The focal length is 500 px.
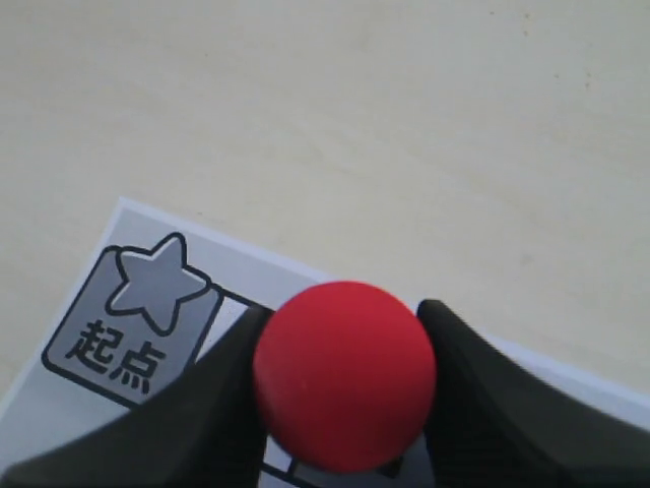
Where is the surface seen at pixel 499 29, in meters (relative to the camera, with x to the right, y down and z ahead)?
(0.077, -0.085, 0.223)

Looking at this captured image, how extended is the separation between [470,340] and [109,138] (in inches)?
7.21

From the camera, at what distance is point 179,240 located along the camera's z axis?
7.79 inches

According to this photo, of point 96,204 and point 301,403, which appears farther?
point 96,204

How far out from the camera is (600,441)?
2.34 inches

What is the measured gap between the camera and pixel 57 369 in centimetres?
18.3

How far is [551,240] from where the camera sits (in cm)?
18.5

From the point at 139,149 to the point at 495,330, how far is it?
160 mm

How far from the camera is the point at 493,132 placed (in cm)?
20.4

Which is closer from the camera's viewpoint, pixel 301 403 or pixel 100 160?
pixel 301 403

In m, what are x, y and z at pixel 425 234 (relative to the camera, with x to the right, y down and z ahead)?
(0.038, 0.004, 0.190)

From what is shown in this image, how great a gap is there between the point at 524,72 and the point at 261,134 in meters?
0.11

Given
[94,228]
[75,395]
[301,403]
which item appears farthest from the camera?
[94,228]

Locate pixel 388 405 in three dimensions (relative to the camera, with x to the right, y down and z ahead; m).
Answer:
(0.012, 0.033, 0.090)

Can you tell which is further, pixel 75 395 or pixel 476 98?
pixel 476 98

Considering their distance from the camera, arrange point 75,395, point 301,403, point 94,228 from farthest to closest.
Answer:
point 94,228 → point 75,395 → point 301,403

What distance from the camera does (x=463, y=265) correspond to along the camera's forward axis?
184mm

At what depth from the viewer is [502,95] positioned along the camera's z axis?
21.0cm

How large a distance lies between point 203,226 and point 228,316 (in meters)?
0.04

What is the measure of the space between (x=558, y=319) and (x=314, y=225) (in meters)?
0.09

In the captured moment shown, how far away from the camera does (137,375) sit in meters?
0.18

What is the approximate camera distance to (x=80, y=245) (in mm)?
201

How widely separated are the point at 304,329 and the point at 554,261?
0.12 metres
